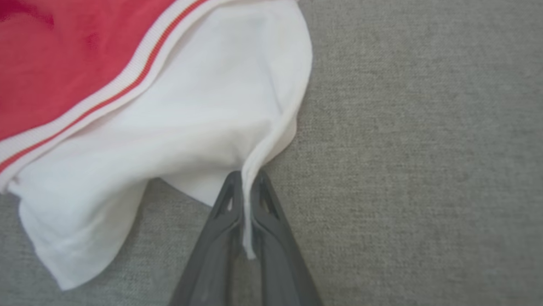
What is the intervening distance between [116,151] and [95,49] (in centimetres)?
6.1

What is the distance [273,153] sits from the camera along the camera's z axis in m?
0.101

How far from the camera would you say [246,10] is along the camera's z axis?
0.116m

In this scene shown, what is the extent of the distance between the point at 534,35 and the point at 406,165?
9.1 cm

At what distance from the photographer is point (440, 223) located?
89mm

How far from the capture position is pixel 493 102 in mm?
105

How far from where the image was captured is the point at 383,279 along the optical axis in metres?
0.084

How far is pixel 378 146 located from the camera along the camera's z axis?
0.327 ft

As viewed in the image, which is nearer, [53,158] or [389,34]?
[53,158]

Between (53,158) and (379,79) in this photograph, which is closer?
(53,158)

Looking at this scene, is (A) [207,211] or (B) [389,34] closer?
(A) [207,211]

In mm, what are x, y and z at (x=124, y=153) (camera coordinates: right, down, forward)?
(-51, 0, 89)

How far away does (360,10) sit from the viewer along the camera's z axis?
136mm

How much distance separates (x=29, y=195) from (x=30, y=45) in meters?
0.083

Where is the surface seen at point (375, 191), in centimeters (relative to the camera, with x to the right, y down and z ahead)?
(3.6, 1.3, 9.4)

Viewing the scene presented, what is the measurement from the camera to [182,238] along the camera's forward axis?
0.308 feet

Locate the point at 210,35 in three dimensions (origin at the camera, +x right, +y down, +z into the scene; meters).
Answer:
(-0.026, -0.049, 0.113)

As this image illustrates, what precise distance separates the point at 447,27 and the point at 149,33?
132 millimetres

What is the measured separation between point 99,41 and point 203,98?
2.37 inches

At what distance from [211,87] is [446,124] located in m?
0.090

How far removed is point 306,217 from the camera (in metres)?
0.092
